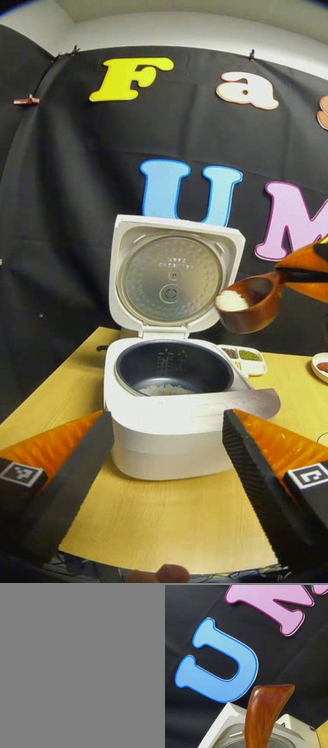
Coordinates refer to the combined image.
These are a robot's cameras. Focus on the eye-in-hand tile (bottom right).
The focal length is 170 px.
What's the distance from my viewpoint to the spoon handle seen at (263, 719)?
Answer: approx. 4.1 in
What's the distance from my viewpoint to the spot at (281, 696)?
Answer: approx. 4.2 in
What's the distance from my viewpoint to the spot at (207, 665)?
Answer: approx. 25.1 in
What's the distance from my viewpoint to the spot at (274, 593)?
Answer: approx. 20.4 in
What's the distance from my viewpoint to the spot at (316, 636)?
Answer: approx. 21.5 in
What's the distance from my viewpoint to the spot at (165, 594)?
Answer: approx. 22.4 in
